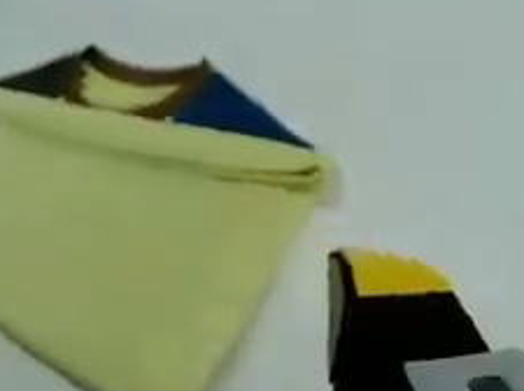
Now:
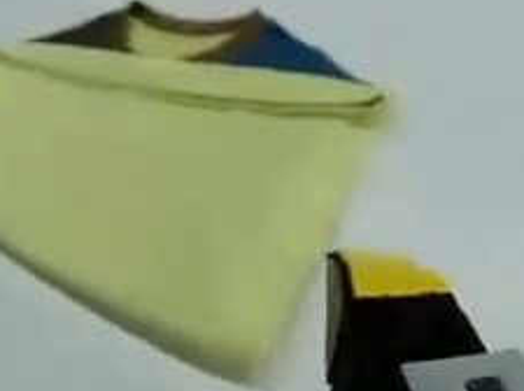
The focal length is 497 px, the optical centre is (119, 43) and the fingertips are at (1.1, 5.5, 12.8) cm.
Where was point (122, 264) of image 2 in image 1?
[67, 321]
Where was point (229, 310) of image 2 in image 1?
[159, 373]
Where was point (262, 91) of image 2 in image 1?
[203, 153]
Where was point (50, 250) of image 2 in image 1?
[2, 303]
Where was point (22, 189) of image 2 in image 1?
out of view
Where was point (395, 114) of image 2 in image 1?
[332, 181]
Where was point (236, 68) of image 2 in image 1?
[180, 126]
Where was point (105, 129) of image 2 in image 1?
[56, 184]
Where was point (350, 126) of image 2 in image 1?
[288, 193]
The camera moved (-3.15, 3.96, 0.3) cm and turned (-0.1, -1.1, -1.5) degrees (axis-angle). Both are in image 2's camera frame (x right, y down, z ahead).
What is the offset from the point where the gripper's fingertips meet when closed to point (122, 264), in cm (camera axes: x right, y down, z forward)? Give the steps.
In image 1: (67, 321)
Lens distortion: too large to triangulate
Depth by eye: about 25.1 cm
Right of the camera: about 0.2 cm
Down from the camera: about 12.0 cm
Offset = (right, down, depth) - fingertips = (0.2, 12.0, 25.1) - (1.1, 5.5, 12.8) = (-0.9, 6.5, 12.3) cm
Would closing now pinch that exact spot? no
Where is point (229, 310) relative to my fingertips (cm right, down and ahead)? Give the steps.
In image 1: (159, 373)
Lens distortion: too large to triangulate
Depth by eye: about 20.4 cm
Right of the camera: about 5.2 cm
Down from the camera: about 12.5 cm
Offset = (right, down, depth) - fingertips = (5.2, 12.5, 20.4) - (1.1, 5.5, 12.8) = (4.1, 7.0, 7.6) cm
Would closing now pinch that exact spot? no
